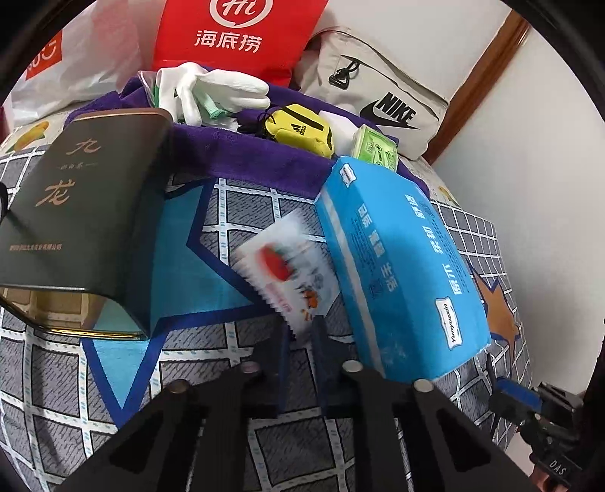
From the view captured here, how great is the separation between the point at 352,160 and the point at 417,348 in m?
0.131

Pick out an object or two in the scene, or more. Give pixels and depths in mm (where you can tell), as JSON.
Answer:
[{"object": "dark green tin box", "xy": [79, 211]}, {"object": "red paper bag", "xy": [235, 34]}, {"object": "blue tissue pack", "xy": [397, 265], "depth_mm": 112}, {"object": "yellow pouch", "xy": [302, 130]}, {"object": "green wipes pack", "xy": [376, 150], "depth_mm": 224}]

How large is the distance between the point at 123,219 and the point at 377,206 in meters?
0.130

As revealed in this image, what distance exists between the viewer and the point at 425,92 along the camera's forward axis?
32.3cm

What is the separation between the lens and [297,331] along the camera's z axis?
0.410 ft

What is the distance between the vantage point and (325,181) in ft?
0.602

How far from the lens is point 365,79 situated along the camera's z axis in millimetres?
279

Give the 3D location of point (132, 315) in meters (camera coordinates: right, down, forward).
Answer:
(-0.061, 0.019, 0.069)

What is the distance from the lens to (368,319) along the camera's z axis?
127 mm

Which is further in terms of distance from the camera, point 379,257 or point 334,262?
point 334,262

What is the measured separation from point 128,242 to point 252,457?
10.7 centimetres

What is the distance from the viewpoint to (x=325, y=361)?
0.085m

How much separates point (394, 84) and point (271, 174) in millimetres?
333

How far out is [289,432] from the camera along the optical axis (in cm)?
9.3

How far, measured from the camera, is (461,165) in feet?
1.695

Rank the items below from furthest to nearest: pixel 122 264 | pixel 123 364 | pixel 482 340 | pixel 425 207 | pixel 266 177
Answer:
pixel 266 177
pixel 425 207
pixel 482 340
pixel 123 364
pixel 122 264

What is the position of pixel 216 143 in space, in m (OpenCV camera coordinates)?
(-0.058, -0.085, 0.143)

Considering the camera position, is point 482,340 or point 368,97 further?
point 368,97
